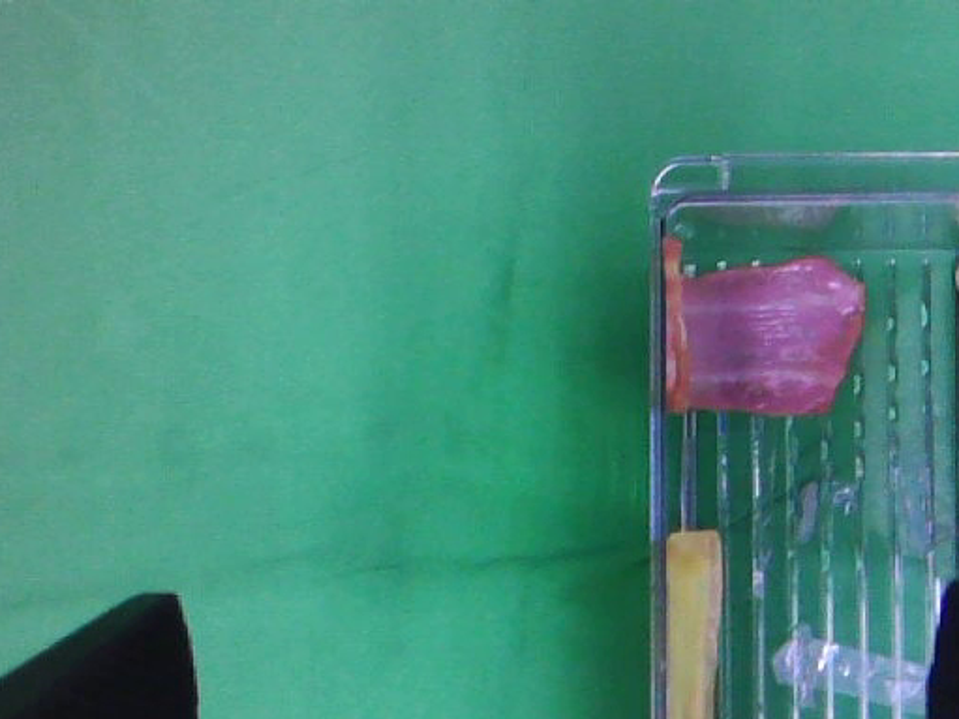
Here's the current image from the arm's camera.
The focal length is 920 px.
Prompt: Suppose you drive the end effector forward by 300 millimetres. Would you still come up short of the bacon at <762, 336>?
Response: No.

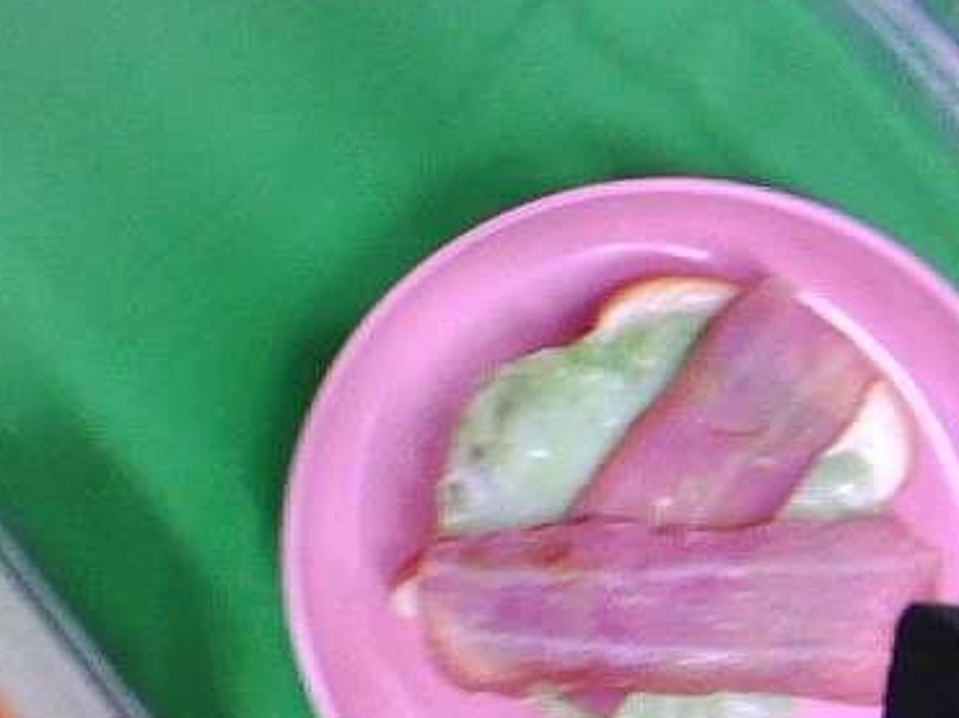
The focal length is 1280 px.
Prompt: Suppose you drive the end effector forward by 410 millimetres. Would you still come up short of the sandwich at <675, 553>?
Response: No.

